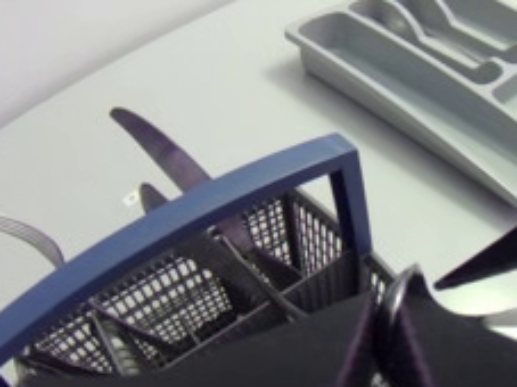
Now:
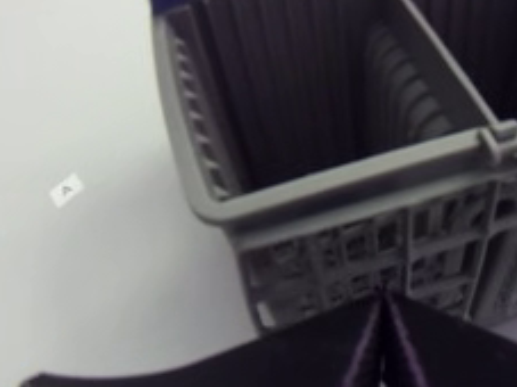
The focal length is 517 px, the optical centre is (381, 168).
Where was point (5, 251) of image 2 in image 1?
out of view
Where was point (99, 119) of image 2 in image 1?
hidden
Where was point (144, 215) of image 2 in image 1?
out of view
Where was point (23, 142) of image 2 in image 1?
out of view
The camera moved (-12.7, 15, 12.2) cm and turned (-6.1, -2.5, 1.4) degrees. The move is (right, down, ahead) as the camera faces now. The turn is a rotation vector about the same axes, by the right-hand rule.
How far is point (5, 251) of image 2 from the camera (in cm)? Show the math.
In image 1: out of view, so can't triangulate
Depth ≈ 20.8 cm
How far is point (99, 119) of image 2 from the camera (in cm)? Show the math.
In image 1: hidden, so can't triangulate
Depth ≈ 26.3 cm
